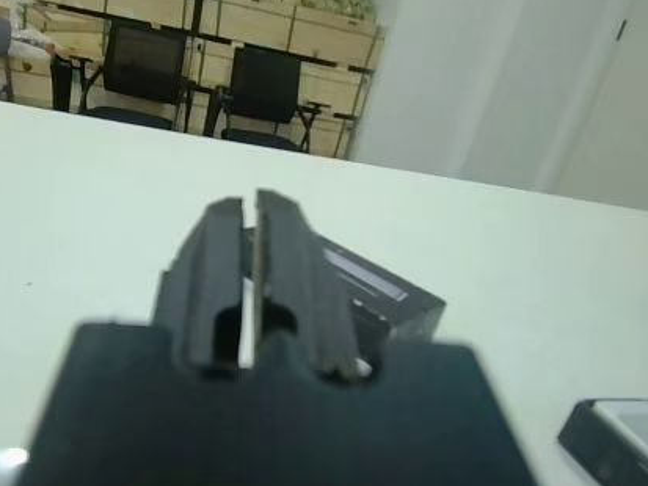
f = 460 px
What's the camera's distance to pixel (289, 22) (m)?
2.88 m
Measure how far the lid near (378, 295) and pixel (615, 91) are from each other. Use m.
2.88 m
Less than 0.47 m between the lens and the lid near (378, 295)? Return a boolean.
true
Next: depth of pixel (363, 96) minus depth of pixel (615, 91). Use m.
0.46 m
